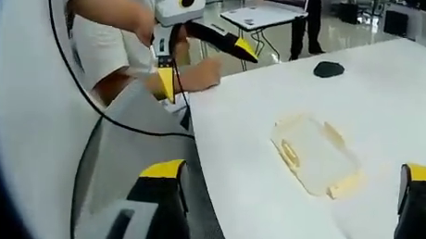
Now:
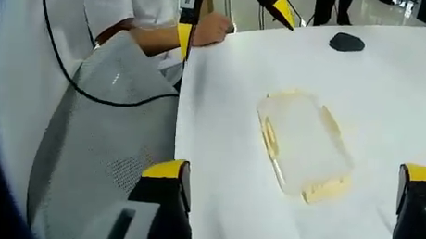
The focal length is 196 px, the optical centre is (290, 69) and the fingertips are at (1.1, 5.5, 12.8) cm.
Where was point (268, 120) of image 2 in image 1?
[284, 142]
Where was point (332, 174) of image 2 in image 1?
[346, 174]
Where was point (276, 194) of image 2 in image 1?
[304, 197]
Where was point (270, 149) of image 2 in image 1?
[291, 164]
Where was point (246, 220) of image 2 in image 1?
[287, 224]
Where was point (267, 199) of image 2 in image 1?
[299, 203]
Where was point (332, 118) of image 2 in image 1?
[334, 131]
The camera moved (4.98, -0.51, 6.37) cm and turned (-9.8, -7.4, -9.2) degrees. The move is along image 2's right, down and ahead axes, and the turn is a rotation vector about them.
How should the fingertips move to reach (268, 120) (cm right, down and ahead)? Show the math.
Same point in image 1: (284, 142)
Lens distortion: small
Corrected for the turn = (284, 142) rotated by (9.8, 7.4, 9.2) degrees = (301, 106)
Shift in x = 301 − 268 = 33 px
Pixels from centre = 301 − 290 = 11 px
Depth = (focal length × move right − pixels from centre × move ahead) ÷ shift = (196 × 4.98 − 11 × 6.37) ÷ 33 = (976.08 − 70.07) ÷ 33 = 906.01 ÷ 33 = 27.5 cm
Right of the camera ≈ -3.3 cm
Down from the camera ≈ 7.5 cm
From the fingertips = (right, down, depth) − fingertips = (-3.3, 7.5, 27.5) − (1.1, 5.5, 12.8) = (-4.4, 2.0, 14.7) cm
Between the fingers? no
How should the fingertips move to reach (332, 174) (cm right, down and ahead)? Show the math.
Same point in image 1: (346, 174)
Lens distortion: too large to triangulate
Estimated depth ≈ 24.2 cm
Right of the camera ≈ 5.9 cm
Down from the camera ≈ 14.8 cm
From the fingertips = (right, down, depth) − fingertips = (5.9, 14.8, 24.2) − (1.1, 5.5, 12.8) = (4.8, 9.3, 11.4) cm
Between the fingers? no
